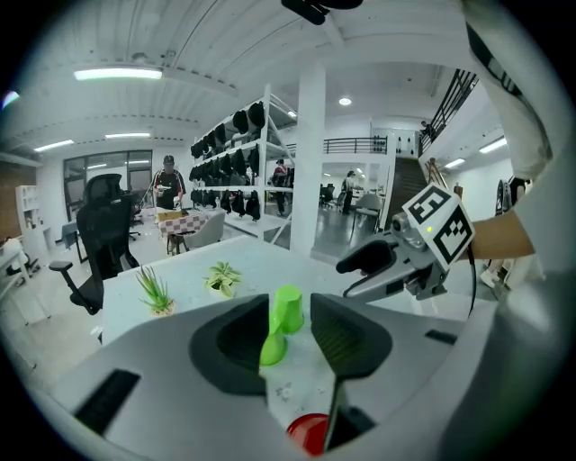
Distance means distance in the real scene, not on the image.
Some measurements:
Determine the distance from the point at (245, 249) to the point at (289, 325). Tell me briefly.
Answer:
Just about 0.40 m.
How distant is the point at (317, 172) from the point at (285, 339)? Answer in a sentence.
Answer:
The distance is about 1.49 m.
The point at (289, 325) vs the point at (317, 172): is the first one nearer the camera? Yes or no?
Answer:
Yes
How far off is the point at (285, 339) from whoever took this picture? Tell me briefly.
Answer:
Looks like 0.21 m.
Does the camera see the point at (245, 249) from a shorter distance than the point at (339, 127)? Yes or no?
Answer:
Yes
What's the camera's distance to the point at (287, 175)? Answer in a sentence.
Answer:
The depth is 1.55 m.
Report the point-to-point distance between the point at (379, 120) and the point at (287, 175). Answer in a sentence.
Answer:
My estimate is 6.92 m.
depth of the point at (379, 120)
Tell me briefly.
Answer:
Approximately 4.63 m.
